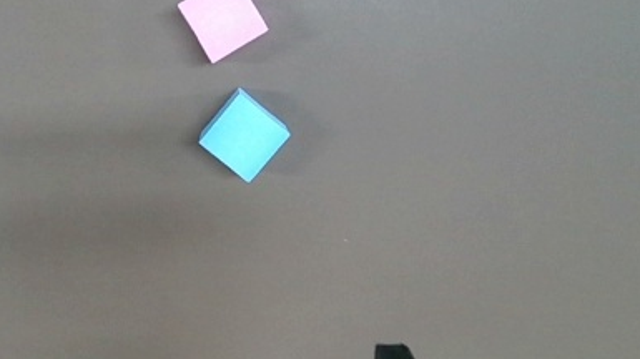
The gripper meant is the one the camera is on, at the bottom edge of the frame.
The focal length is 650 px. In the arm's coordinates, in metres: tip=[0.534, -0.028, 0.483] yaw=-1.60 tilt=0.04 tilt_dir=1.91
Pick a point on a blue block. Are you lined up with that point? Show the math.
Blue block: pixel (245, 133)
Going straight down, the gripper lands at: (230, 127)
Gap right in the picture ≈ 0.013 m
Gap up in the picture ≈ -0.006 m
Picture right, in the arm's axes = (cos(yaw), sin(yaw)) = (cos(-1.60), sin(-1.60)) = (-0.029, -1.000)
Picture up, in the arm's axes = (-sin(yaw), cos(yaw)) = (1.000, -0.029)
Move = gap right × picture right + gap up × picture up = 0.013 × (-0.029, -1.000) + (-0.006) × (1.000, -0.029) = (-0.006, -0.013) m
Target = tip + move = (0.534, -0.028) + (-0.006, -0.013) = (0.528, -0.041) m
Distance to move = √((-0.006)² + (-0.013)²) = 0.014 m
Lined up (within 0.02 m)? 0.014 < 0.02, so yes
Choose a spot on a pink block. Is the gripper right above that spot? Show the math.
Pink block: pixel (221, 17)
Going straight down, the gripper lands at: (230, 127)
Gap right in the picture ≈ -0.007 m
Gap up in the picture ≈ 0.100 m
Picture right, in the arm's axes = (cos(yaw), sin(yaw)) = (cos(-1.60), sin(-1.60)) = (-0.029, -1.000)
Picture up, in the arm's axes = (-sin(yaw), cos(yaw)) = (1.000, -0.029)
Move = gap right × picture right + gap up × picture up = -0.007 × (-0.029, -1.000) + 0.100 × (1.000, -0.029) = (0.100, 0.004) m
Target = tip + move = (0.534, -0.028) + (0.100, 0.004) = (0.634, -0.024) m
Distance to move = √(0.100² + 0.004²) = 0.100 m
Lined up (within 0.02 m)? 0.100 ≥ 0.02, so no
